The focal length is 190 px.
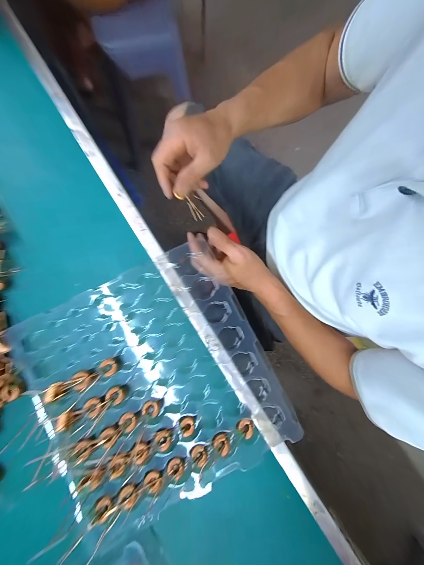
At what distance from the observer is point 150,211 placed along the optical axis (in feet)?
3.357

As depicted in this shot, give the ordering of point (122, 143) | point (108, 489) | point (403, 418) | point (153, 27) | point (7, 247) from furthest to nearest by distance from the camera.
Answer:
point (122, 143)
point (153, 27)
point (7, 247)
point (108, 489)
point (403, 418)

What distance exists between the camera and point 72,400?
0.240 m

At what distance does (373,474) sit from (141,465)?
1.545 meters

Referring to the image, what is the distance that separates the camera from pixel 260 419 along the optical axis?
253mm

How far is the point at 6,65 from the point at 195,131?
15.02 inches

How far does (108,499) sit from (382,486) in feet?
5.094

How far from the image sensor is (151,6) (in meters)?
0.619

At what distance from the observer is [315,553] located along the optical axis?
41.0cm

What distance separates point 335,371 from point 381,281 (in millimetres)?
186

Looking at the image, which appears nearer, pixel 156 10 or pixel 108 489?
pixel 108 489

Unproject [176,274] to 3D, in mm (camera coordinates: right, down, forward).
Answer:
(-50, -11, 264)

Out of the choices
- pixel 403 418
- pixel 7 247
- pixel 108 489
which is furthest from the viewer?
pixel 7 247

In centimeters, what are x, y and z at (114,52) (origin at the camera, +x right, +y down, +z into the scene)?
(-32.0, -76.0, 61.6)

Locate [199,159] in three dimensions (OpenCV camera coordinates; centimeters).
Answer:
(-1.6, -15.7, 24.0)

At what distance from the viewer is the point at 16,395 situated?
9.48 inches

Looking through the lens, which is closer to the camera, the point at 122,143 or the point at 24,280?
the point at 24,280

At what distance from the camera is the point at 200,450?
0.764 feet

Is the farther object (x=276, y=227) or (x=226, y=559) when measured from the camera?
(x=226, y=559)

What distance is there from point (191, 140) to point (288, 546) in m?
0.830

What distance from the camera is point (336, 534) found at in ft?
0.791

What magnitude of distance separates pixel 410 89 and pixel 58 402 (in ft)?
1.644

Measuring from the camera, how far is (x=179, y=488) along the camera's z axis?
223 millimetres
